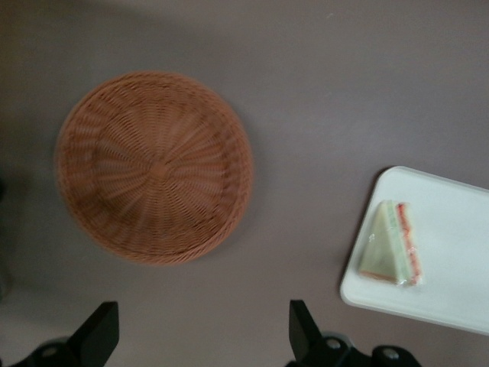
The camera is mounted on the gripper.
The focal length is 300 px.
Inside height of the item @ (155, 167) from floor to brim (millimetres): 47
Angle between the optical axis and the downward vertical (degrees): 10
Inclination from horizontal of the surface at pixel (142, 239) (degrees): 49
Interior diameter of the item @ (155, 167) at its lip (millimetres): 274
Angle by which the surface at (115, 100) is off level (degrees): 62
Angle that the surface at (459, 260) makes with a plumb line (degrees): 90
